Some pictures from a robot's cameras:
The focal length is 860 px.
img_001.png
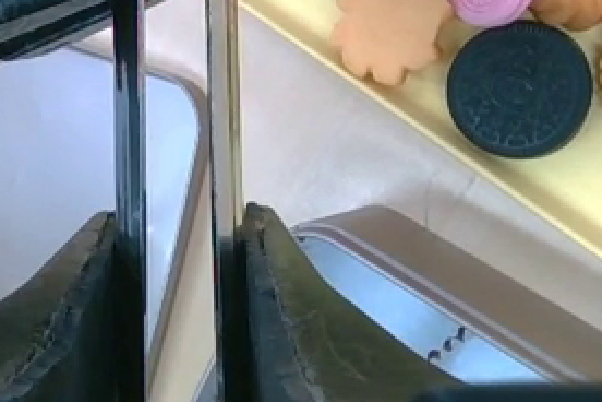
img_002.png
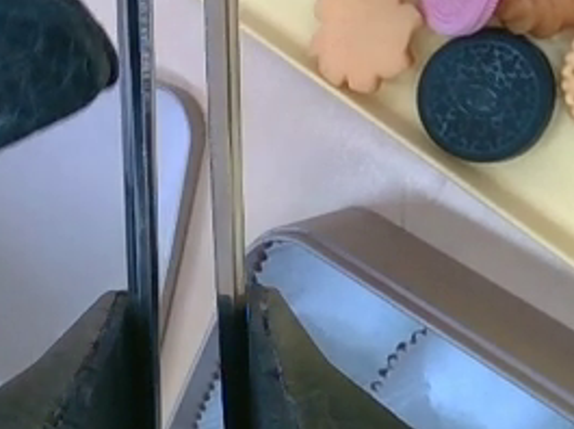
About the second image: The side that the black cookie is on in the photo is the right.
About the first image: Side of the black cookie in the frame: right.
